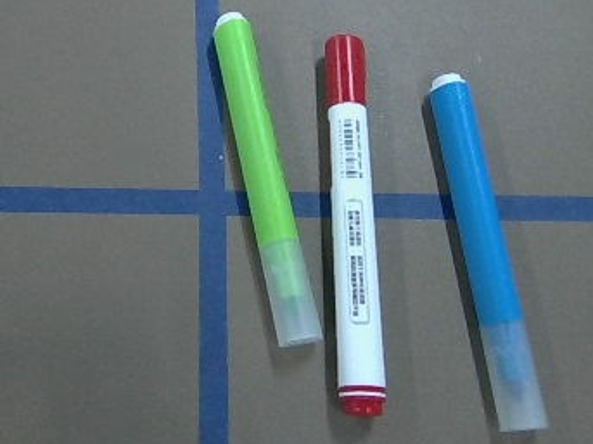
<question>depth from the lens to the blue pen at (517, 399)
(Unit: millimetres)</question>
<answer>about 266 millimetres</answer>
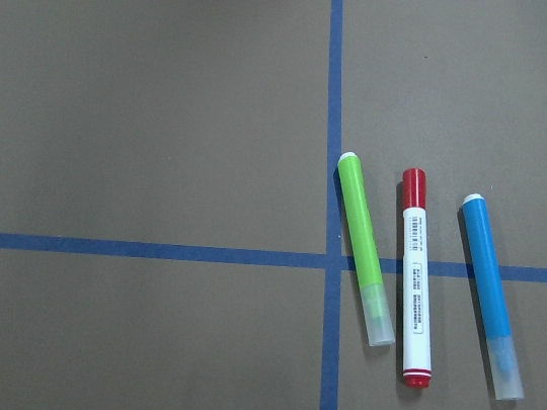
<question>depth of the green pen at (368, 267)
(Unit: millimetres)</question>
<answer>about 289 millimetres</answer>
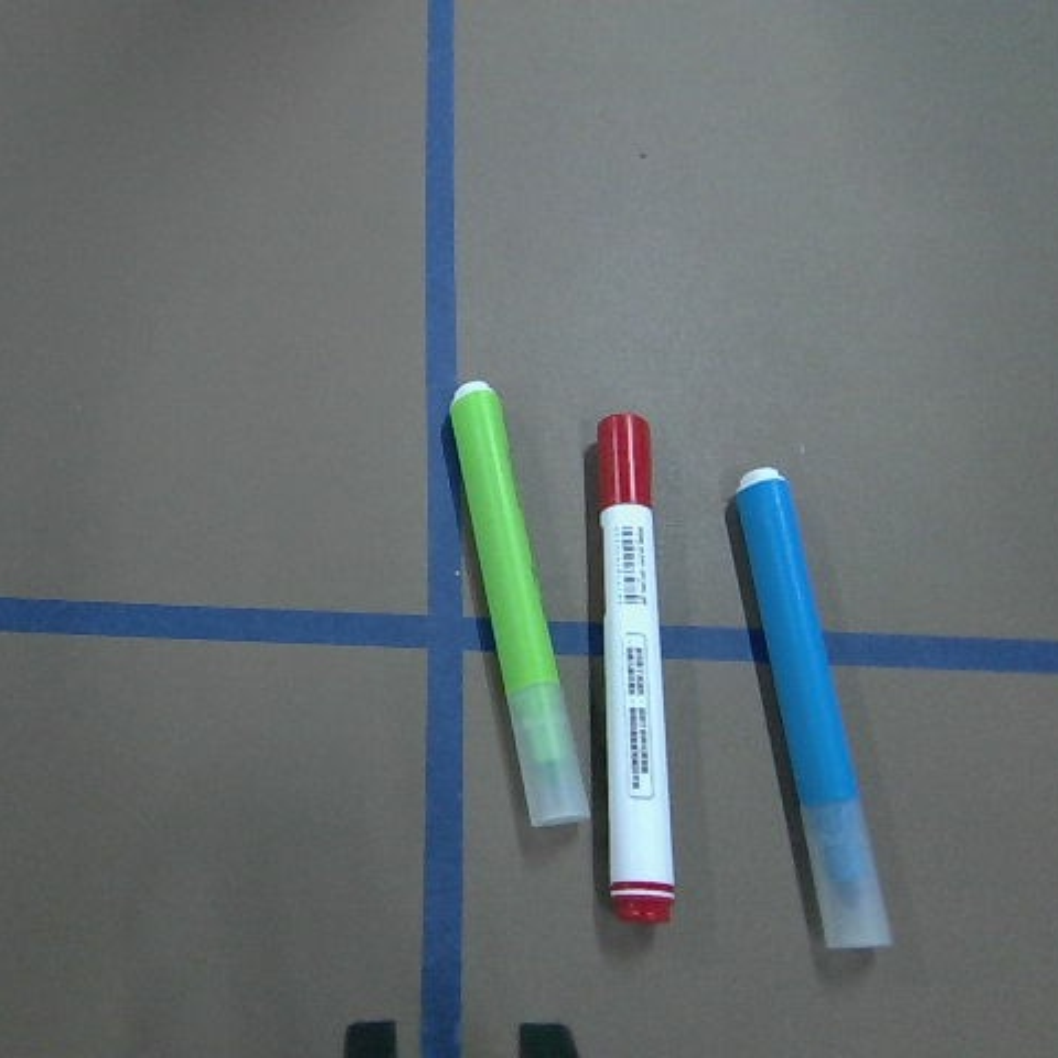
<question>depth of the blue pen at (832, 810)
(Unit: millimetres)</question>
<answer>about 261 millimetres</answer>
